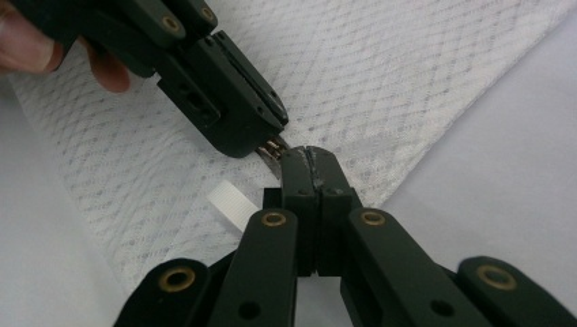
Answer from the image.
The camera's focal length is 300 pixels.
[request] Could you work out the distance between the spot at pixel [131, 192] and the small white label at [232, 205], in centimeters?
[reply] About 4.5 cm
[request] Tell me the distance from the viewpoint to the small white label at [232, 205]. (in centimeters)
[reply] About 11.5 cm
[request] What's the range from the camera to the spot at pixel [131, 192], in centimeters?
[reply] About 12.4 cm
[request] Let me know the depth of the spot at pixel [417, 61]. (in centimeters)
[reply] About 12.8 cm
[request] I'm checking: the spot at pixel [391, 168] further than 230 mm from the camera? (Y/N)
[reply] N
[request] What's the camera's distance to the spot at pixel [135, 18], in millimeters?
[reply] About 80 mm
